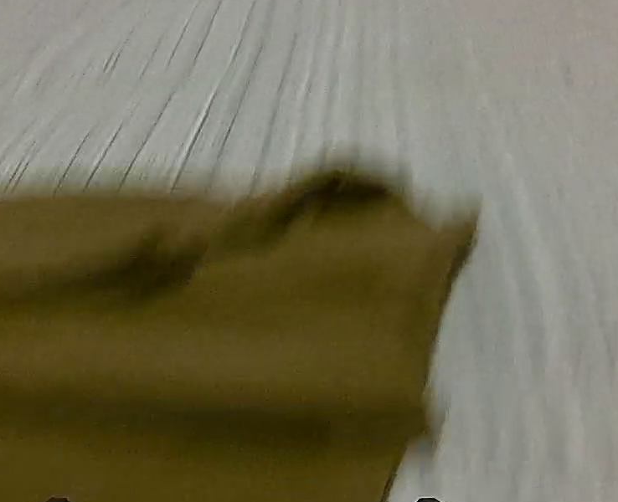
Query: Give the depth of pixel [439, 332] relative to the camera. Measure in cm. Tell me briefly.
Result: The z-distance from the camera to pixel [439, 332] is 25.2 cm.
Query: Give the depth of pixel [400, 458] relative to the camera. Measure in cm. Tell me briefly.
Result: The z-distance from the camera to pixel [400, 458] is 20.6 cm.
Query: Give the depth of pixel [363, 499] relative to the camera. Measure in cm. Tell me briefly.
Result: The z-distance from the camera to pixel [363, 499] is 19.3 cm.
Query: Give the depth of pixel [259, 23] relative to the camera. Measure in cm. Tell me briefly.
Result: The z-distance from the camera to pixel [259, 23] is 56.1 cm.
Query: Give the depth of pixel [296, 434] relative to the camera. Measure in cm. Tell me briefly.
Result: The z-distance from the camera to pixel [296, 434] is 21.2 cm.
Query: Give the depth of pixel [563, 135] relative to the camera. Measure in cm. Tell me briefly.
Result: The z-distance from the camera to pixel [563, 135] is 38.2 cm.
